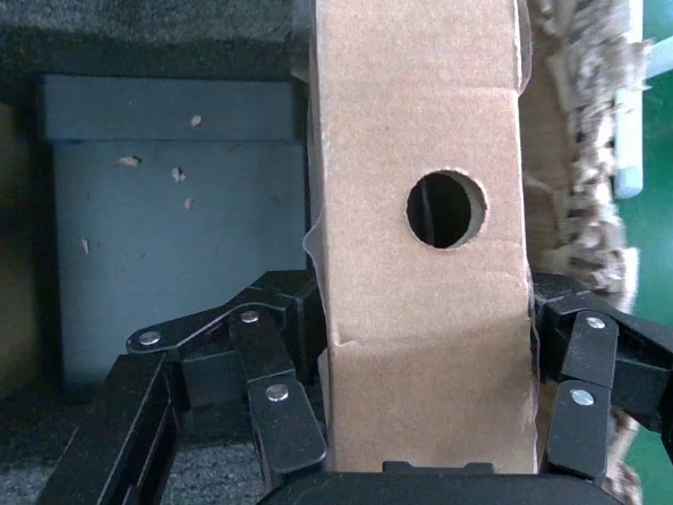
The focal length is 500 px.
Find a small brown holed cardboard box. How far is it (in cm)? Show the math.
Location: (416, 73)
Edge pixels: (319, 220), (523, 212)
Size in the image = sqrt((523 - 319)^2 + (220 - 212)^2) = 204 px
Real size ≈ 5.0 cm
Depth = focal length * real size / size in the image = 500 * 5.0 / 204 = 12.3 cm
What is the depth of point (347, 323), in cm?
11.7
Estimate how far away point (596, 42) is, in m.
0.145
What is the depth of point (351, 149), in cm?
11.6
